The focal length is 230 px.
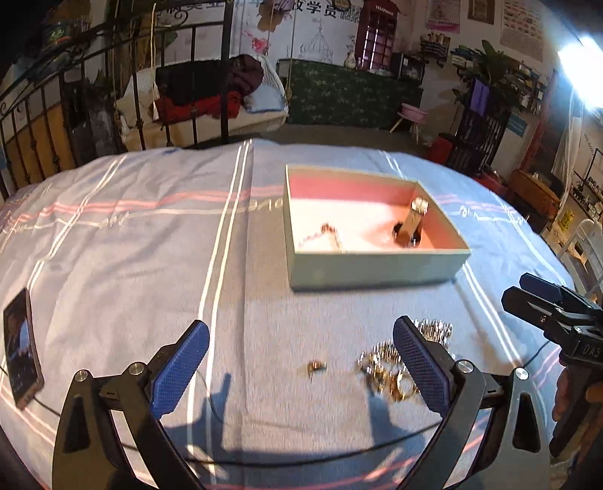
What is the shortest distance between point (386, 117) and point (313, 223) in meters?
2.90

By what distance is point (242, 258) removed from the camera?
0.24 metres

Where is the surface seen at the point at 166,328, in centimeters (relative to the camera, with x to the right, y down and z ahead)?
(-11.8, 6.5, 16.9)

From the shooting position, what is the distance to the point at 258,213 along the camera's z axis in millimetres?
289

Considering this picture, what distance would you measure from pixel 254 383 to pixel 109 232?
0.28 metres

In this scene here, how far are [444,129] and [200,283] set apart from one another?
319.2 cm

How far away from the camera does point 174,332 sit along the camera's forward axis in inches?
6.64

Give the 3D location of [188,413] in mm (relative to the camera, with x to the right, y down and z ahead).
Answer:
(-79, 112, 120)

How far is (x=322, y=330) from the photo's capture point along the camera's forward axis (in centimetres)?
18.2

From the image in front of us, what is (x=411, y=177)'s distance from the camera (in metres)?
0.41

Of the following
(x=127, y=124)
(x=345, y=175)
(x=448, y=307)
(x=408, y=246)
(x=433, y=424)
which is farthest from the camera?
(x=127, y=124)

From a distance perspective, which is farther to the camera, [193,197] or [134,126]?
[134,126]

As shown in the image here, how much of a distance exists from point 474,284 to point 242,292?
277 millimetres

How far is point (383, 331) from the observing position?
185mm

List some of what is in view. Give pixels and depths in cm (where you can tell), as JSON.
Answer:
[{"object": "bed", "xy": [132, 233], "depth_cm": 24.8}, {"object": "pink-lined box", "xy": [376, 259], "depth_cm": 19.0}, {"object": "pearl bracelet", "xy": [324, 236]}, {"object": "small ring", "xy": [316, 368]}, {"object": "phone", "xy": [21, 358]}]

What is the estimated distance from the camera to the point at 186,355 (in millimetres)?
80

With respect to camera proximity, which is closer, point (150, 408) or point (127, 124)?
point (150, 408)

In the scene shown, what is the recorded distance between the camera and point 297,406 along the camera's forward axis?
5.31 inches
